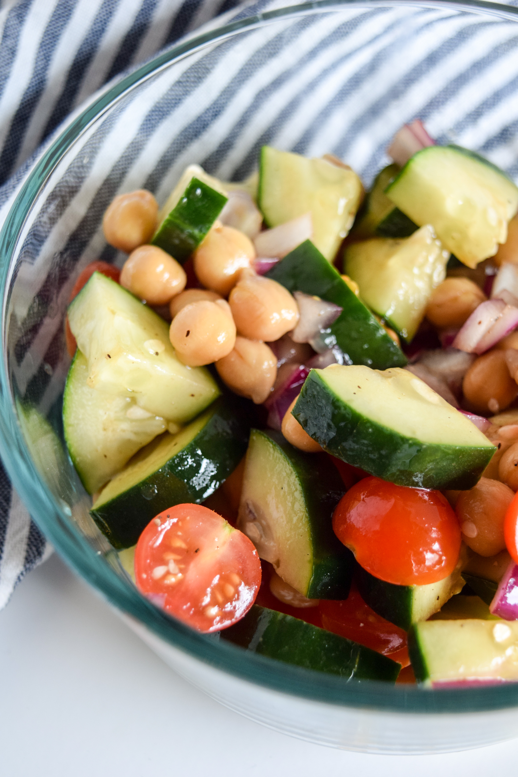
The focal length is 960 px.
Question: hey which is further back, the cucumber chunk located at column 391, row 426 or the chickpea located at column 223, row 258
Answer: chickpea

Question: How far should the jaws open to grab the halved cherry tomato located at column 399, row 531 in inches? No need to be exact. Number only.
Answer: 1

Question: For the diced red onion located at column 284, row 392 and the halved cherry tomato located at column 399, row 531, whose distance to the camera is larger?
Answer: diced red onion

